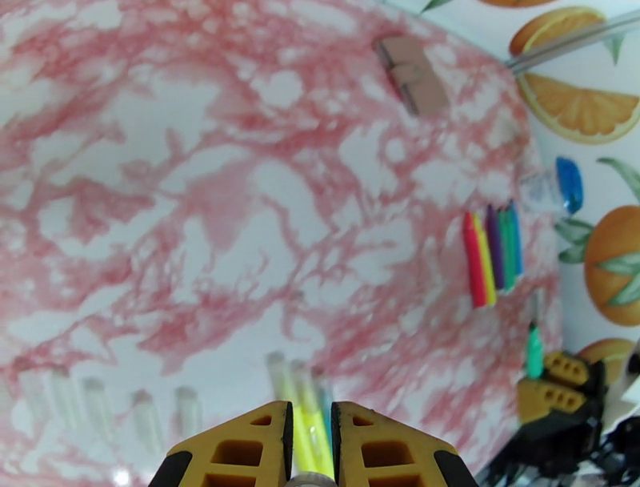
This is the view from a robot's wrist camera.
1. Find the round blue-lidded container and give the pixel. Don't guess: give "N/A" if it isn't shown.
x=560, y=186
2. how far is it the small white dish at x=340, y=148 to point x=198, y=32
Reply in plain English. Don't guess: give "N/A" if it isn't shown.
N/A
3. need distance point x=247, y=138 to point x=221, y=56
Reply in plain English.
Roughly 8.2 cm in a straight line.
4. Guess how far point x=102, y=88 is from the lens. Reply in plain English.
It's about 19.4 cm away.
